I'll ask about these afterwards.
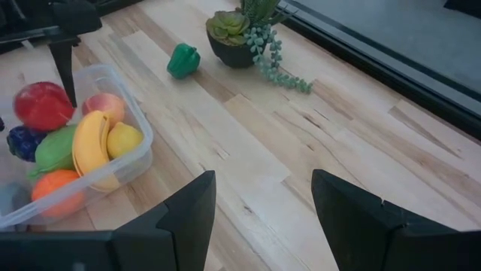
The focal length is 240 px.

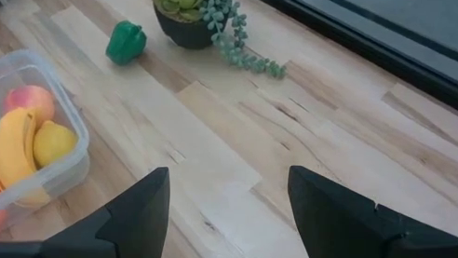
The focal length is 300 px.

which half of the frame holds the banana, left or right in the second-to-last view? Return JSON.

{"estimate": "left"}

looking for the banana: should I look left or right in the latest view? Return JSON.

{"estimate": "left"}

